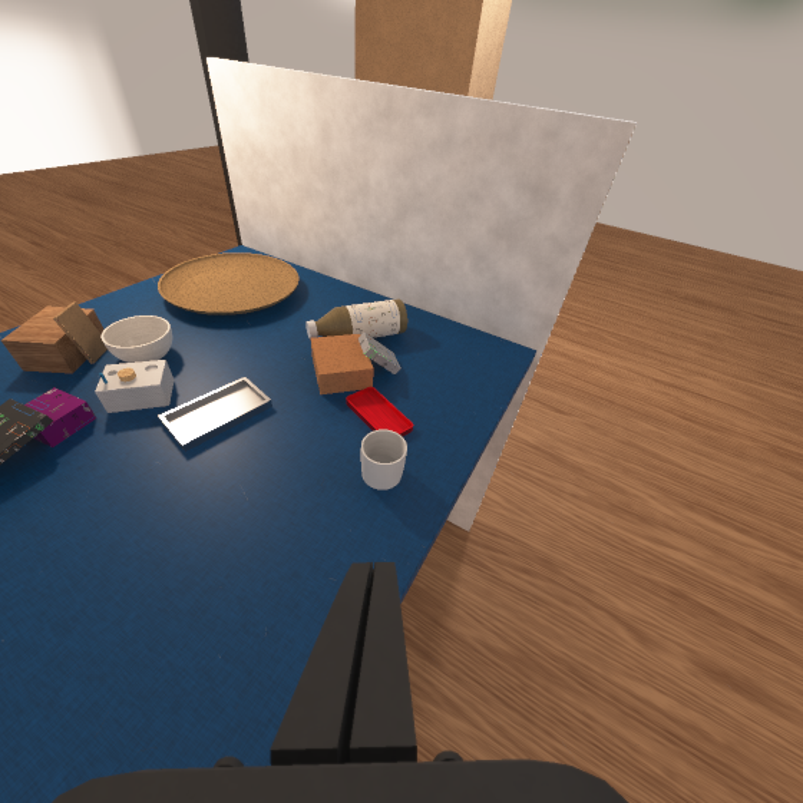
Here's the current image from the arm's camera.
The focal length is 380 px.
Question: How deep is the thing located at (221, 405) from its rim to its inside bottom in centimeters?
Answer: 0.9 centimetres

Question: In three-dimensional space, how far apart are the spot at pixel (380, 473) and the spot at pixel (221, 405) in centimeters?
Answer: 27.4 centimetres

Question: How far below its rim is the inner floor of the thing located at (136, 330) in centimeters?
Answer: 4.3 centimetres

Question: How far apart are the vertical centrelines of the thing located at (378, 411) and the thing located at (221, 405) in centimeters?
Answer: 23.2 centimetres

